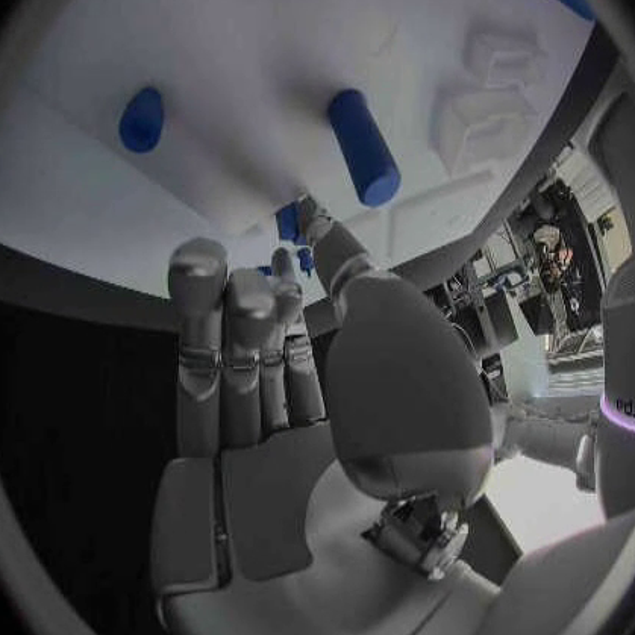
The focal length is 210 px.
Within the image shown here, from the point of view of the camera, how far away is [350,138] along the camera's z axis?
6.3 cm

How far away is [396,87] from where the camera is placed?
6.7cm

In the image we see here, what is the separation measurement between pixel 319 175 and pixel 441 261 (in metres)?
0.41

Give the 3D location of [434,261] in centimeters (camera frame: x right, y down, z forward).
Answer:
(24.6, -9.3, 38.3)

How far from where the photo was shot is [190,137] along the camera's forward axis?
6.3 centimetres

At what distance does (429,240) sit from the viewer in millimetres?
248

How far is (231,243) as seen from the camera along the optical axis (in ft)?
0.47

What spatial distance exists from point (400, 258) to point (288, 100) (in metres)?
0.26

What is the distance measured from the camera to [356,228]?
0.17 metres

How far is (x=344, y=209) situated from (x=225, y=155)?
0.10 meters

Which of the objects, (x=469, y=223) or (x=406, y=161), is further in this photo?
(x=469, y=223)

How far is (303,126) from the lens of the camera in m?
0.08

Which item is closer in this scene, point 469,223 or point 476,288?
point 469,223

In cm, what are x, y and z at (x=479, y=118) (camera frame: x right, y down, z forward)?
(9.2, -9.0, 7.1)

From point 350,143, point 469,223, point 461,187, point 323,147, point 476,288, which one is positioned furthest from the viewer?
point 476,288

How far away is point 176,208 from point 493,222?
17.77 inches

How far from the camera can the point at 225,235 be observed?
135 mm

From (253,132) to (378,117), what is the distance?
0.201 feet

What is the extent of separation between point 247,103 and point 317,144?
0.128ft

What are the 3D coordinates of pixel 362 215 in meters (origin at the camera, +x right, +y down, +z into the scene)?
(0.039, -0.069, 0.163)

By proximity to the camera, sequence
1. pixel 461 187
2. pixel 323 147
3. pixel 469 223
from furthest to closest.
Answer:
pixel 469 223
pixel 461 187
pixel 323 147

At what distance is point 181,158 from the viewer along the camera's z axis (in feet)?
0.23

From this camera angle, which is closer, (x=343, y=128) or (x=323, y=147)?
(x=343, y=128)
